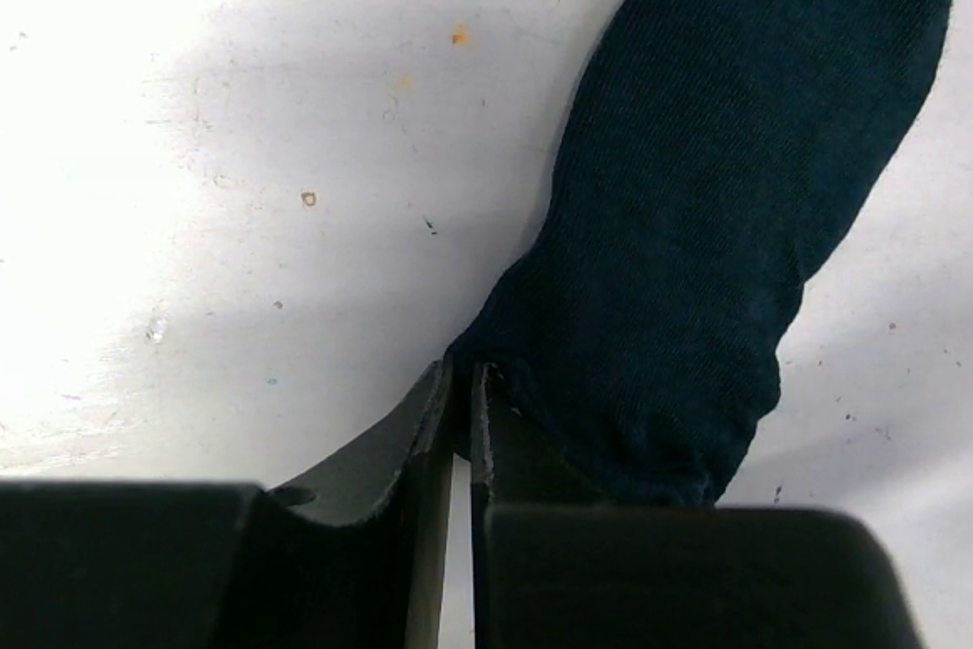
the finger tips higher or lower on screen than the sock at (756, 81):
lower
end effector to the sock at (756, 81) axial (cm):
4.9
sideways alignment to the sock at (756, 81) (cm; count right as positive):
+6.5
